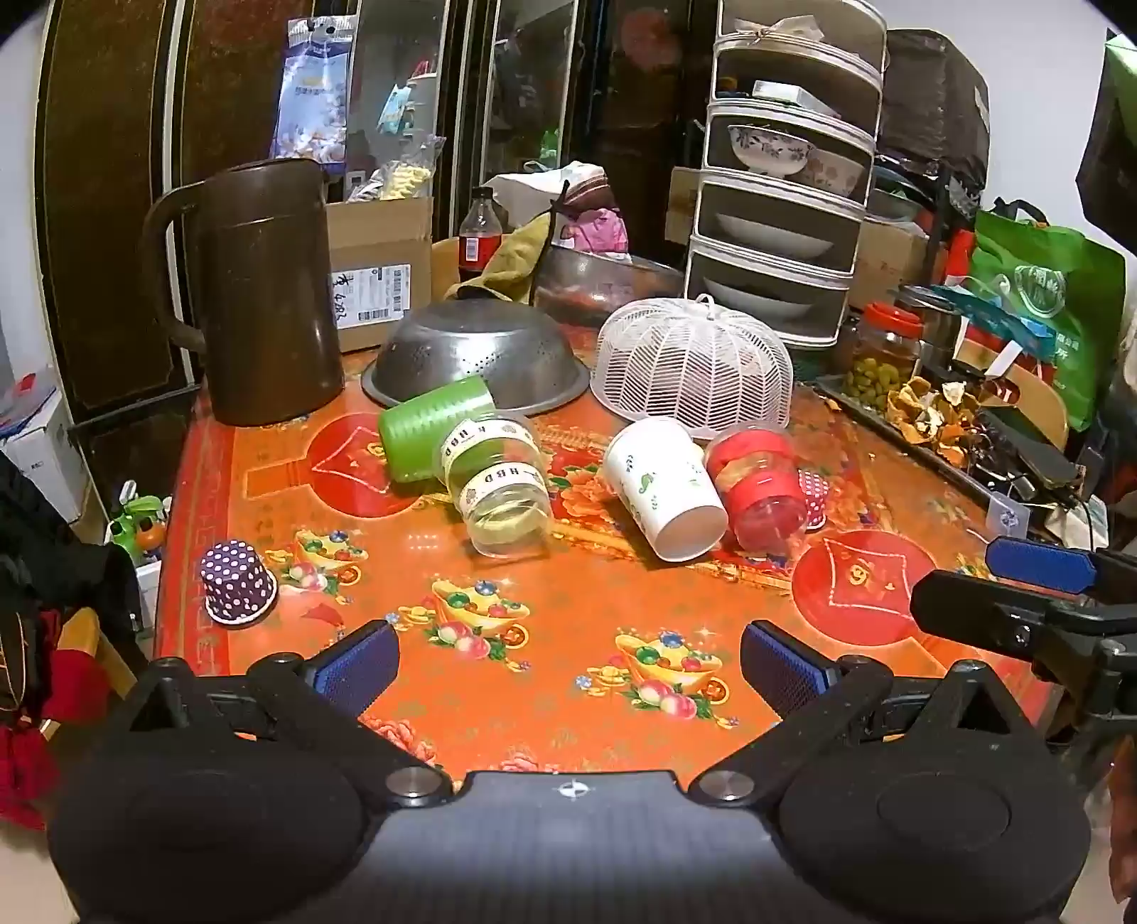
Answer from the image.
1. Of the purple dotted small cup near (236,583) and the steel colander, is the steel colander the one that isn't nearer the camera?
Yes
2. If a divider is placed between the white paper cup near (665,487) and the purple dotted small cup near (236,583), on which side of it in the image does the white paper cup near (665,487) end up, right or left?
Right
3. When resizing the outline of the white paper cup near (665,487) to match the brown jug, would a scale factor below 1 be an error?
Yes
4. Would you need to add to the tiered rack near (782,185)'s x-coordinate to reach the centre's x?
No
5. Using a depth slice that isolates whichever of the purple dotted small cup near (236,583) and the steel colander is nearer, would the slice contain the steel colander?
No
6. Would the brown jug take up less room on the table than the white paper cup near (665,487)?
No
